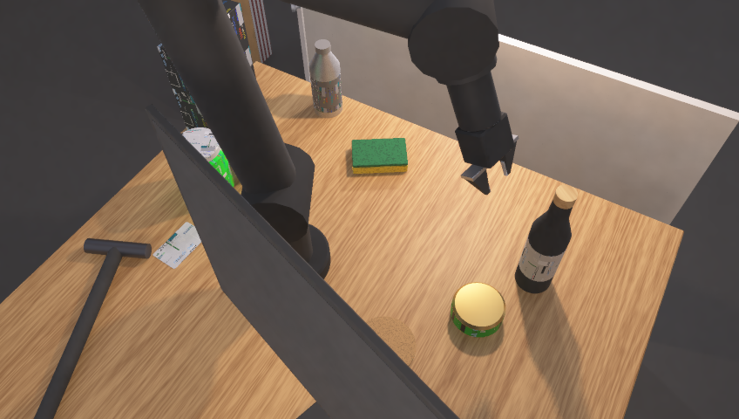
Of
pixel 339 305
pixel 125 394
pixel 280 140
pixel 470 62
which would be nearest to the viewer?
pixel 339 305

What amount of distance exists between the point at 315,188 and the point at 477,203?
0.30 meters

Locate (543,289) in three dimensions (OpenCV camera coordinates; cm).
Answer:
(28.7, 13.2, 99.0)

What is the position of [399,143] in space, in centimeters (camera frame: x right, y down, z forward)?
(5.9, -12.8, 117.0)

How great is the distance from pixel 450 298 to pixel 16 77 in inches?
90.68

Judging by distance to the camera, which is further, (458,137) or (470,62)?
(458,137)

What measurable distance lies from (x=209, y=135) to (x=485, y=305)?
1.816ft

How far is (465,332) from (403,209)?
0.876 ft

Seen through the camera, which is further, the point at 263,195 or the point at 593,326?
the point at 593,326

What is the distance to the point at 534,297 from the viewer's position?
994mm

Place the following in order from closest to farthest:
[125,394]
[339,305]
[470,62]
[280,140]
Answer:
[339,305]
[470,62]
[280,140]
[125,394]

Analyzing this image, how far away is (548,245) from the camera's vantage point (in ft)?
2.91

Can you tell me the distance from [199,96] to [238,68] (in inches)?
2.21

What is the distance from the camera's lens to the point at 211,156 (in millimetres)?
1032

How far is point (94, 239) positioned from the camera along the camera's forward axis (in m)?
1.04

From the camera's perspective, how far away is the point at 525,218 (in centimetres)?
109.0

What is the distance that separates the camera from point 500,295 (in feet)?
3.14

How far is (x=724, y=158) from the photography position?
2.18 meters

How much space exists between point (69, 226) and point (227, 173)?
121.3 centimetres

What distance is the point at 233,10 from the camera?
1121 millimetres

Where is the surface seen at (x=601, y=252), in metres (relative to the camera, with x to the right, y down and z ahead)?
(0.404, 0.075, 1.044)

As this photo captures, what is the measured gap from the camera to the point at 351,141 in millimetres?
1176

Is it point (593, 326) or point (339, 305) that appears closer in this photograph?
point (339, 305)
